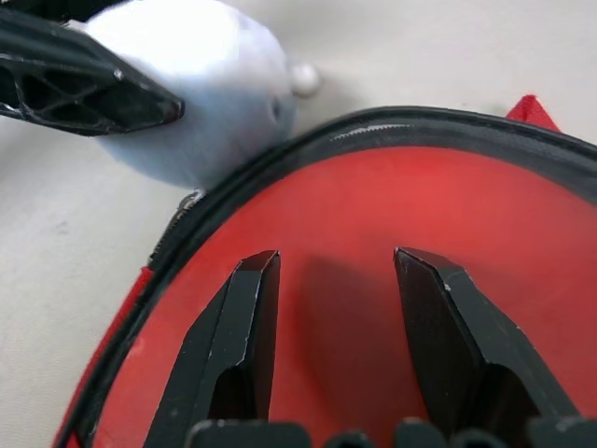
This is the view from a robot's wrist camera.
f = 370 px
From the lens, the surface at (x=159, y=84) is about 10.7 centimeters away.
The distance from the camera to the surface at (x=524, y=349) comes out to 6.1 centimeters.
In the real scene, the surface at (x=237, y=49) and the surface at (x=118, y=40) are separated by 3.7 centimeters, point to point.
